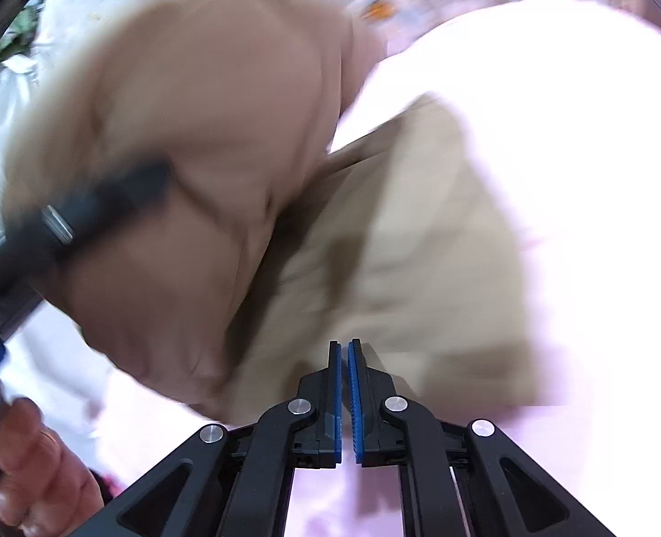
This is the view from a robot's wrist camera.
Question: what is distance of the spot at x=402, y=411 to the camera
Answer: about 64 millimetres

Question: From the spot at x=402, y=411, how far is the spot at x=385, y=478?
Answer: about 105 millimetres

Question: camera-to-spot at x=469, y=362 minus camera-to-spot at x=401, y=414?
Answer: about 50 millimetres

Question: Checking: how far is the spot at x=385, y=478 from my camera right now?
Answer: about 127 millimetres

Question: Say which is nearer to the lens: the spot at x=344, y=516 or the spot at x=426, y=65.
Answer: the spot at x=344, y=516

Question: Tell me the distance from the viewpoint to the spot at x=405, y=411.
Answer: about 64 millimetres

